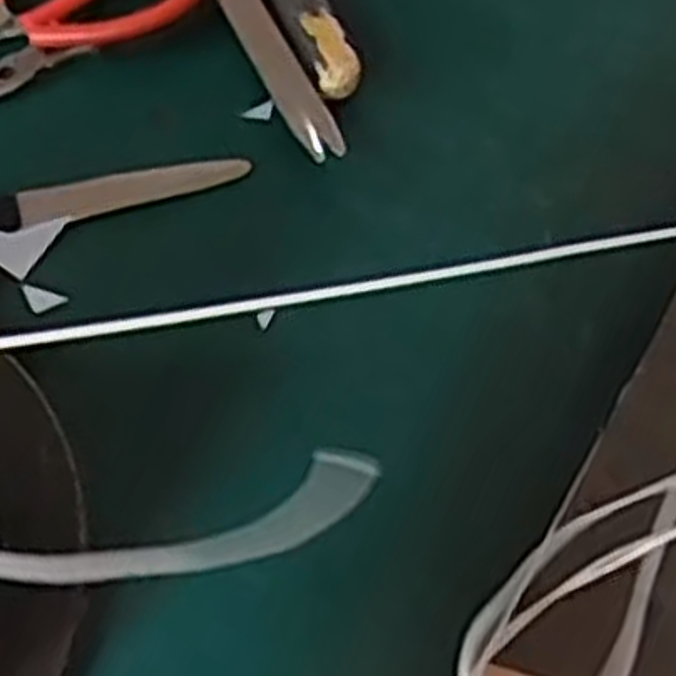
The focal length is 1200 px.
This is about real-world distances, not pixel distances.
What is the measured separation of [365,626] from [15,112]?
0.769 ft

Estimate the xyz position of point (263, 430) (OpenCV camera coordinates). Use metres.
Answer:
(-0.024, 0.028, 0.380)

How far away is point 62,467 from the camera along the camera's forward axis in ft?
1.233

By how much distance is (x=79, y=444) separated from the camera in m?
0.373

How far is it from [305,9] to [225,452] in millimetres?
183

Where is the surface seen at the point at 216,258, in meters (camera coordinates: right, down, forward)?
(-0.044, -0.029, 0.428)

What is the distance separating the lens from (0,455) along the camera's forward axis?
373mm

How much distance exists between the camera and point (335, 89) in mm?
445

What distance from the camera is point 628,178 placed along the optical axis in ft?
1.477

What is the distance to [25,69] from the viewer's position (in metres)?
0.456

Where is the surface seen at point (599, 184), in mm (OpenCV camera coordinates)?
(96, -57, 446)

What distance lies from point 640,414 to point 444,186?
0.345 ft

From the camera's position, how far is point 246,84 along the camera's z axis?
0.451 metres

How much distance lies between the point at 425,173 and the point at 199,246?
0.288 feet

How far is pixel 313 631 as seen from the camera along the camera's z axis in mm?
365

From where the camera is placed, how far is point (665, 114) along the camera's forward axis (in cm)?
46.7
